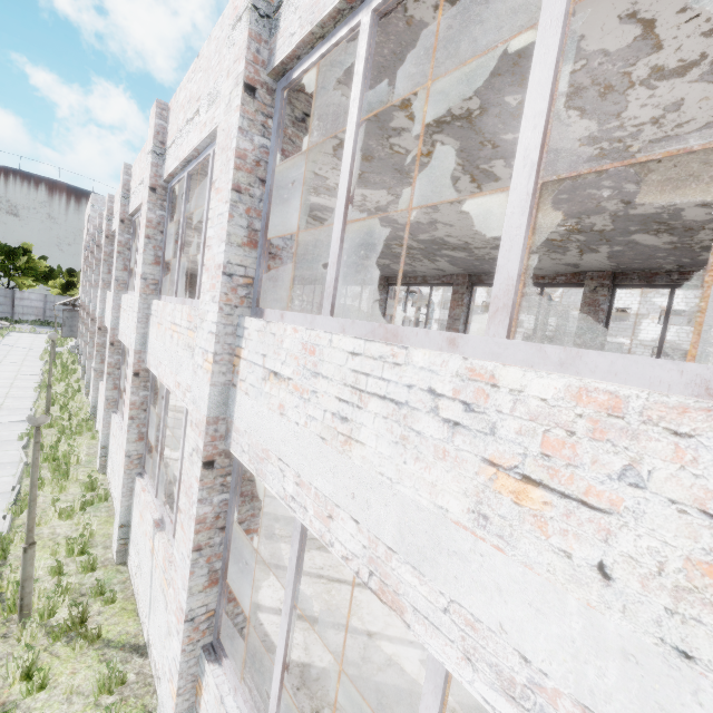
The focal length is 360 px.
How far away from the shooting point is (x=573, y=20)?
2623 millimetres

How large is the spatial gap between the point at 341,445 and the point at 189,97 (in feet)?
19.7

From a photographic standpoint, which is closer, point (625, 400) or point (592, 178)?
point (625, 400)

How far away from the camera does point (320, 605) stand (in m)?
5.41

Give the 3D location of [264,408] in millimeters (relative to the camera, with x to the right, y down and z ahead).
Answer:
(-754, 425, 2924)

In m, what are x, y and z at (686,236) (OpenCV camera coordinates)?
(6.00, -2.18, 6.48)

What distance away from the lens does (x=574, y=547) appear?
1163 mm

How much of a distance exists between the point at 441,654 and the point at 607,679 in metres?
0.67

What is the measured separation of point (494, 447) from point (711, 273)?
10697 mm

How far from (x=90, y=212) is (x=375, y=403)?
3440 centimetres

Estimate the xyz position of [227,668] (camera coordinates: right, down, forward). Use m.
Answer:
(-1.26, 3.06, 3.49)

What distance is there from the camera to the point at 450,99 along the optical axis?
12.1 ft

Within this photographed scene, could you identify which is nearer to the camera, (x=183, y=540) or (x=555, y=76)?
(x=555, y=76)

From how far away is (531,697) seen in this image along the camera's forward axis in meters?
1.24

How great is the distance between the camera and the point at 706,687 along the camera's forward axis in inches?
36.1

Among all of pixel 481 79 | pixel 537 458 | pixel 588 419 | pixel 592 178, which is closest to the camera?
pixel 588 419

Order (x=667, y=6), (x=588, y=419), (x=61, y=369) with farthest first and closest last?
(x=61, y=369) > (x=667, y=6) > (x=588, y=419)

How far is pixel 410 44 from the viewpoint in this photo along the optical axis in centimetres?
305

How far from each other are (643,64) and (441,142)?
81.2 inches

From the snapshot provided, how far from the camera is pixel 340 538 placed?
2.08 meters

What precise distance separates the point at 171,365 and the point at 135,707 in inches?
181

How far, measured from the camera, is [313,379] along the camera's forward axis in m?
2.39
